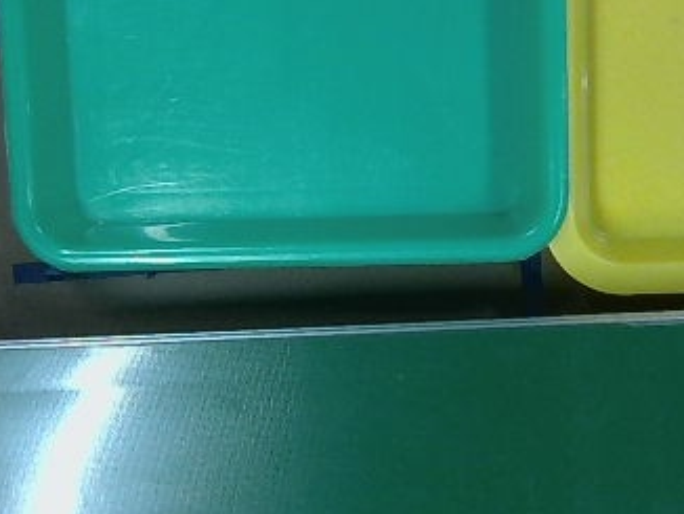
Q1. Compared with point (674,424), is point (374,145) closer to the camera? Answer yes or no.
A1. no

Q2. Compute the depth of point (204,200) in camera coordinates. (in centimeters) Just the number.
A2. 47.3

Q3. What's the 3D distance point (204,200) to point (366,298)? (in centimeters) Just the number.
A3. 9.0

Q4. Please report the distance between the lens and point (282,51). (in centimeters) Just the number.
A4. 46.4

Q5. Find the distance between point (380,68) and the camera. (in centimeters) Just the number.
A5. 46.0

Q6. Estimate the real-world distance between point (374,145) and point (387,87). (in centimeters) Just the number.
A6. 2.8

